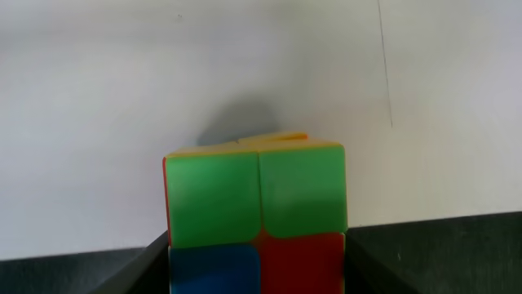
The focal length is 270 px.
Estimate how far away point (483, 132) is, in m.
0.161
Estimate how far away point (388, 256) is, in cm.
23.0
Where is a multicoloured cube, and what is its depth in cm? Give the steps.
Position in the image: (256, 189)
Edges: (167, 213), (346, 213)
Apparent size = 346 - 167 = 179 px
Real size: about 5.1 cm
Distance = focal length * real size / apparent size = 270 * 5.1 / 179 = 7.7 cm
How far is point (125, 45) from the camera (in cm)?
13.2
